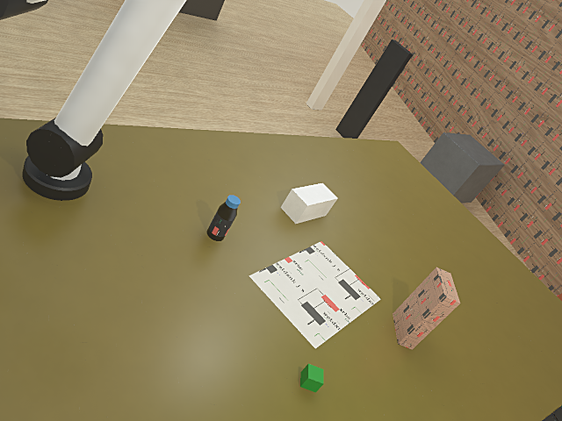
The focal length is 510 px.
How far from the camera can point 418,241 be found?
1.582 m

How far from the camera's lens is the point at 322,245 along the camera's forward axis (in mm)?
1332

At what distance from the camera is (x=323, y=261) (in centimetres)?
127.9

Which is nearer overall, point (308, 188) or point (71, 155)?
point (71, 155)

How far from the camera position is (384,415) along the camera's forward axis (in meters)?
0.997

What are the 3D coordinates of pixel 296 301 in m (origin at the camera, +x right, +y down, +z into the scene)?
(0.034, 0.201, 1.124)

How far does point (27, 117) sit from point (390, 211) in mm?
1614

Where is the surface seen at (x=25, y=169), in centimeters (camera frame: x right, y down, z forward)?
(-51.2, -8.2, 99.5)

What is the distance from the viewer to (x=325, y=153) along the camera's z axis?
5.747 ft

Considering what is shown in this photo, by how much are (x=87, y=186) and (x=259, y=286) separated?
42.4 cm

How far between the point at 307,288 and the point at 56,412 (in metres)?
0.609

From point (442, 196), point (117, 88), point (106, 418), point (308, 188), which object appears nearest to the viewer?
point (106, 418)

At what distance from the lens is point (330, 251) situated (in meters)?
1.327

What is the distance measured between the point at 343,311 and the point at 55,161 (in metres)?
0.698

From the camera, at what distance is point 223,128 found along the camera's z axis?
290.4 cm

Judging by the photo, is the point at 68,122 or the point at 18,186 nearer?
the point at 68,122

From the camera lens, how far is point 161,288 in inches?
38.23
